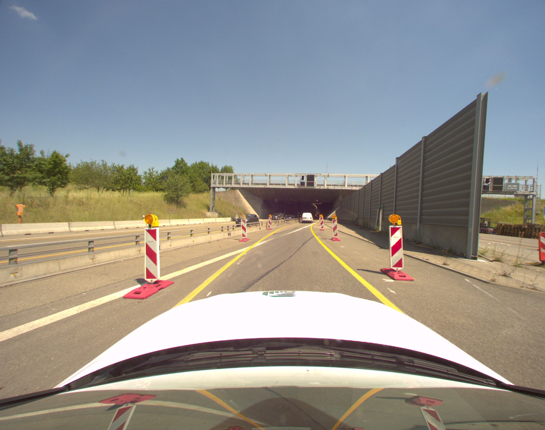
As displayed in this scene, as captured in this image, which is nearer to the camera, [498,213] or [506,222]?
[506,222]

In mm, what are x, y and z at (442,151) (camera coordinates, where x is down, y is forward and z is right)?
(-2833, 9415, 7672)

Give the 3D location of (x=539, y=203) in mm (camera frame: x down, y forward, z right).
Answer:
(-1562, 31259, 40363)

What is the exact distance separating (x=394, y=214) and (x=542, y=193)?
36109 millimetres

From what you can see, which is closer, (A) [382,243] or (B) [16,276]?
(B) [16,276]

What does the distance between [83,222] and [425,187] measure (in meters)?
28.6

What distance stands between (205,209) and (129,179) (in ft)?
44.6

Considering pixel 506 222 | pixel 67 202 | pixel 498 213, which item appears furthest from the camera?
pixel 498 213

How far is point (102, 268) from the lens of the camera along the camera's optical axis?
595cm

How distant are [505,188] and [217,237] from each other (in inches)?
1717

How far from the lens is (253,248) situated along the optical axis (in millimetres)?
9046

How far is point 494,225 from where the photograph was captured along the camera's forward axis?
37670mm

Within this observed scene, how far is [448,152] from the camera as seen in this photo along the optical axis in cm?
888

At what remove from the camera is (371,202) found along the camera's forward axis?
74.7 ft

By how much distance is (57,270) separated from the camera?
526 cm

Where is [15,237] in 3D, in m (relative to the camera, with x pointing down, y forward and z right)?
(1.28, 10.92, -13.99)

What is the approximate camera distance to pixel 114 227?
2039 cm

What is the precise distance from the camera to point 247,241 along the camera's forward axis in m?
11.7

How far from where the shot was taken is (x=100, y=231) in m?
18.4

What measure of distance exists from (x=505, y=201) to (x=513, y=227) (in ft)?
57.6

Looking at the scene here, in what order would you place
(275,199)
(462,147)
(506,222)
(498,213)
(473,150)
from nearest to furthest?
(473,150)
(462,147)
(506,222)
(498,213)
(275,199)

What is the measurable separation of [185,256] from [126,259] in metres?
1.87

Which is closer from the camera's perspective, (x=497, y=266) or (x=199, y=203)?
(x=497, y=266)
